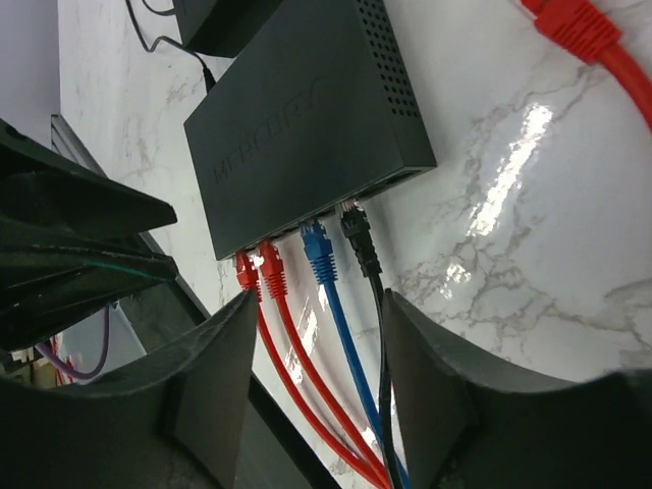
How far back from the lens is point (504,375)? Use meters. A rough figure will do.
0.07

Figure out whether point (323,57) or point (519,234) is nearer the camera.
point (519,234)

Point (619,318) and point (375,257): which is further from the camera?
point (375,257)

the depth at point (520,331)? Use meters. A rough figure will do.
0.15

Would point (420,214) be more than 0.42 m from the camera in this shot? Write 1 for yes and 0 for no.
0

